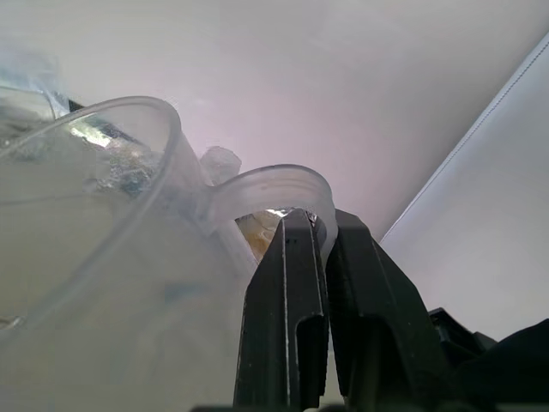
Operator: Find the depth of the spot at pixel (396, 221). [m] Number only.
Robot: 0.824
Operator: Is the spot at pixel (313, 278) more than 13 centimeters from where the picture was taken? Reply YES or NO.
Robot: NO.
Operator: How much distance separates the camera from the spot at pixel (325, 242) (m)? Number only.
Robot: 0.077
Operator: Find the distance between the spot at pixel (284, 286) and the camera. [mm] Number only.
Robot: 64
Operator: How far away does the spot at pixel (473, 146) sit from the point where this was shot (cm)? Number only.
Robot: 71.8
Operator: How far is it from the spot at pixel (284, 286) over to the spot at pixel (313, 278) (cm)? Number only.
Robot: 0.6
